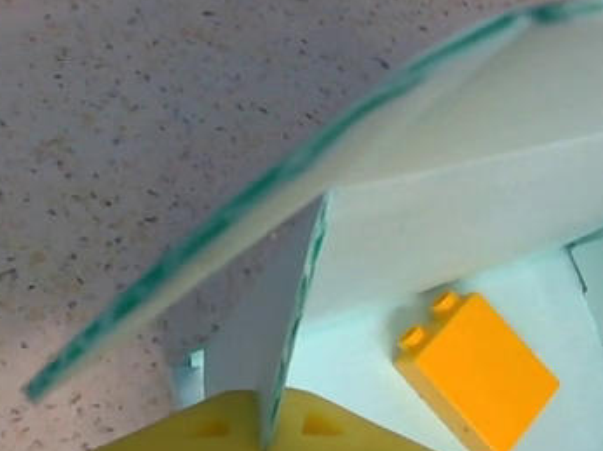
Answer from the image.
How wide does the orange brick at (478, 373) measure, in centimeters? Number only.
4.1
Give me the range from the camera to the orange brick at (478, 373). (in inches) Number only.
8.0
